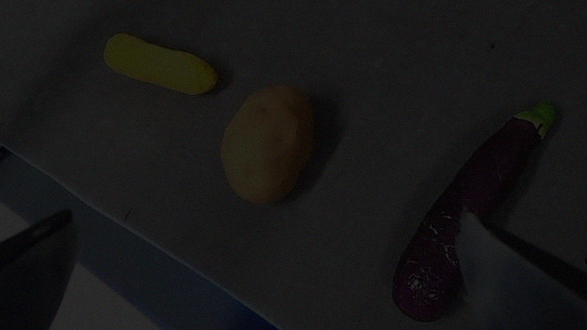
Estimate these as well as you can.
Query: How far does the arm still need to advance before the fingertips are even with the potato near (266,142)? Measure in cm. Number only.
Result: 23.9
